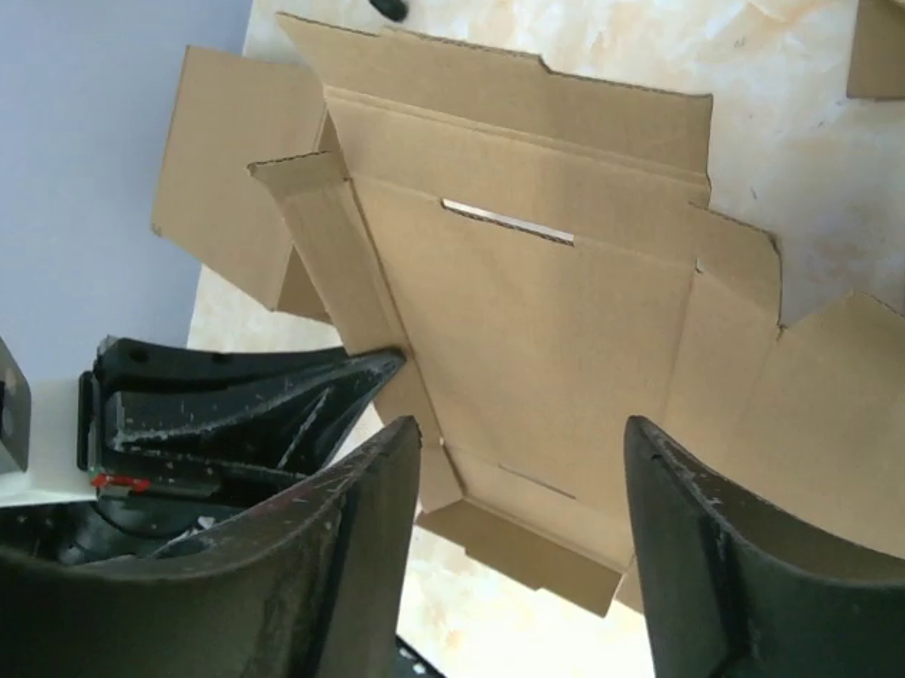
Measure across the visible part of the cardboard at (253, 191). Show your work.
True span ≈ 18.1 cm
Edge pixels: (235, 284), (278, 64)
Span in pixels = sqrt((278 - 235)^2 + (284 - 64)^2) = 224 px
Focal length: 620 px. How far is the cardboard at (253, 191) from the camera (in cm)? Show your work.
Depth = focal length * true span / span in pixels = 620 * 18.1 / 224 = 50.1 cm
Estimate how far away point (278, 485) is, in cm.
28.6
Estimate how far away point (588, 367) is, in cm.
24.5
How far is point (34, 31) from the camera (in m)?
0.543
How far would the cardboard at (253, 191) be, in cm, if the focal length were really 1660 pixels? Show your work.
Depth = focal length * true span / span in pixels = 1660 * 18.1 / 224 = 134.1 cm
